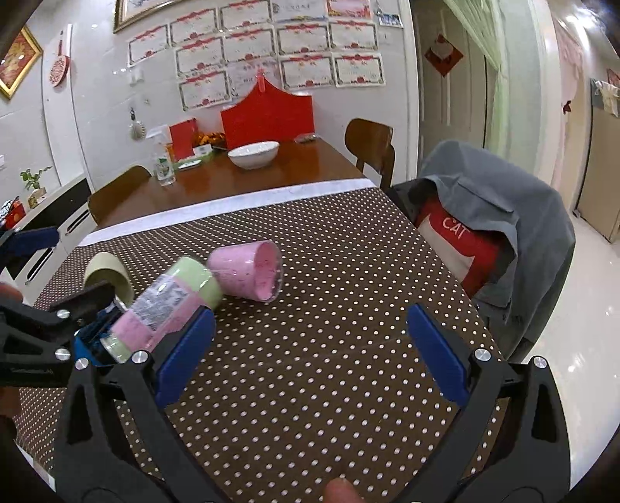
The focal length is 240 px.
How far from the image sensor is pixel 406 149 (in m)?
1.35

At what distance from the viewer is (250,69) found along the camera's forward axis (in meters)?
1.00

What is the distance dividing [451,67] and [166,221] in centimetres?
240.7

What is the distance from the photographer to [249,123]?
989 millimetres

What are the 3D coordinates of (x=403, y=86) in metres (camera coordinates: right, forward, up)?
(0.575, 1.149, 0.980)

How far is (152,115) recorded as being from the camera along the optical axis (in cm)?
101.7

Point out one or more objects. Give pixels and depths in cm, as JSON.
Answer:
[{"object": "white bowl", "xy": [254, 154], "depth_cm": 70.1}, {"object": "grey jacket", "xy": [503, 216], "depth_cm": 37.6}, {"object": "pink cup", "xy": [248, 268], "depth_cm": 24.3}, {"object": "dotted brown tablecloth", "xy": [329, 348], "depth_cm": 22.1}, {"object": "spray bottle", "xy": [162, 163], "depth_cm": 75.4}, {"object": "bare wooden table", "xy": [271, 174], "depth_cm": 65.9}]

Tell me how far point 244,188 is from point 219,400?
1.679 ft

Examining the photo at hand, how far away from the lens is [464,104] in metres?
1.53

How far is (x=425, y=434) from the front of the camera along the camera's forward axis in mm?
134

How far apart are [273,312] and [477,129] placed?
7.317 feet

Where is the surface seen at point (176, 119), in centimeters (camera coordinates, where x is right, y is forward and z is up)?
(-75.6, 106.7, 72.0)

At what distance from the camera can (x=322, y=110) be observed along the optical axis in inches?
46.39

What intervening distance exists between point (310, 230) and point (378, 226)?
0.369 feet

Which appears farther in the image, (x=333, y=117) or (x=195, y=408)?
(x=333, y=117)

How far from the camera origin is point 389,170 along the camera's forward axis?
85.9 centimetres

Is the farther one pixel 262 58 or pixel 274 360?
pixel 262 58

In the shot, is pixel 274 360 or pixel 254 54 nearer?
pixel 274 360
